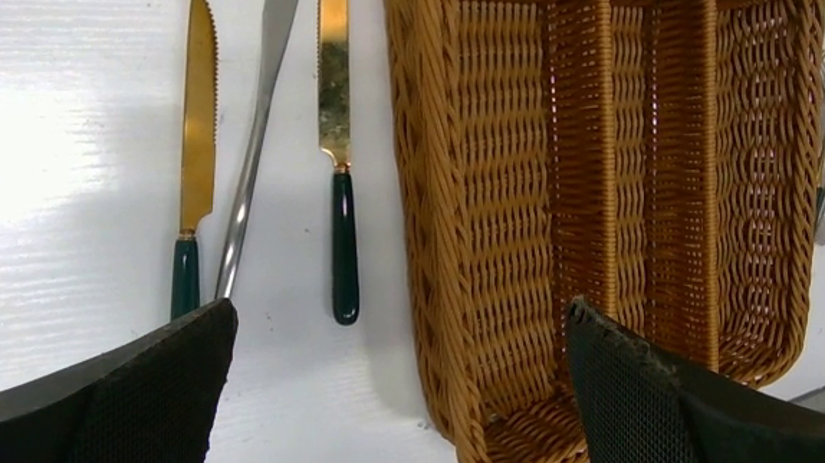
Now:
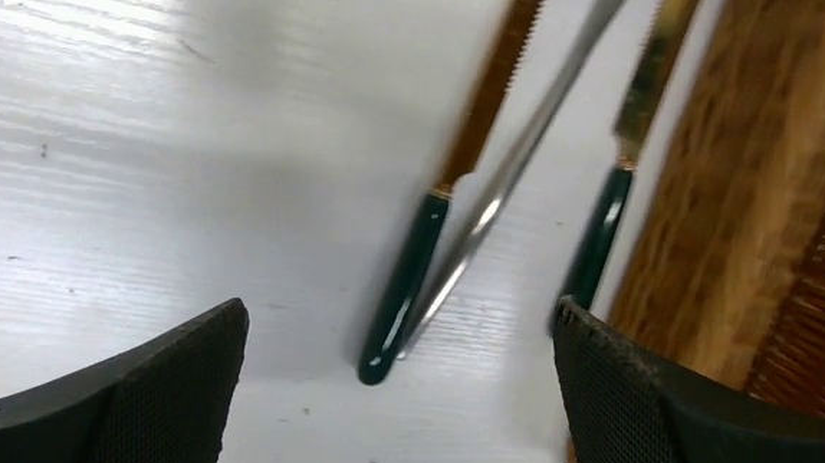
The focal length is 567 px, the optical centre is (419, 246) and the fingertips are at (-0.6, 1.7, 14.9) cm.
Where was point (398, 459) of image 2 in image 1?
out of view
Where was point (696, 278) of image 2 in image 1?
[433, 254]
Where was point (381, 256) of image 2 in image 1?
[158, 299]
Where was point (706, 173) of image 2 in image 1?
[417, 171]
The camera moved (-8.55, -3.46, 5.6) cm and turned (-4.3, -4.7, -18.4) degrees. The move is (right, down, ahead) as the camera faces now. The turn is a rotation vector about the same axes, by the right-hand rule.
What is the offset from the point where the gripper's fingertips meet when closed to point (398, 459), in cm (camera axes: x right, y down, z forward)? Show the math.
In image 1: out of view, so can't triangulate
Depth ~ 25.4 cm
Right of the camera = (x - centre x) * depth / focal length = (398 - 419) * 25.4 / 567 = -0.9 cm
Down from the camera = (y - centre y) * depth / focal length = (459 - 246) * 25.4 / 567 = 9.5 cm
Offset = (right, down, depth) - fingertips = (-0.9, 9.5, 25.4) - (-0.6, 1.7, 14.9) = (-0.3, 7.8, 10.5) cm
Between the fingers? no
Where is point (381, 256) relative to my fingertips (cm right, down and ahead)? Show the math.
In image 1: (158, 299)
Lens distortion: small
With the camera's turn undone = (158, 299) rotated by (4.3, 4.7, 18.4) degrees = (215, 181)
Parallax in x = 215 - 381 = -166 px
Pixels from centre = 215 - 419 = -204 px
Depth = (focal length * move right - pixels from centre * move ahead) / parallax = (567 * (-8.55) - (-204) * 5.6) / (-166) = (-4847.85 - (-1142.4)) / (-166) = -3705.45 / (-166) = 22.3 cm
Right of the camera = (x - centre x) * depth / focal length = (381 - 419) * 22.3 / 567 = -1.5 cm
Down from the camera = (y - centre y) * depth / focal length = (256 - 246) * 22.3 / 567 = 0.4 cm
Offset = (right, down, depth) - fingertips = (-1.5, 0.4, 22.3) - (-0.6, 1.7, 14.9) = (-0.9, -1.3, 7.4) cm
Between the fingers? no
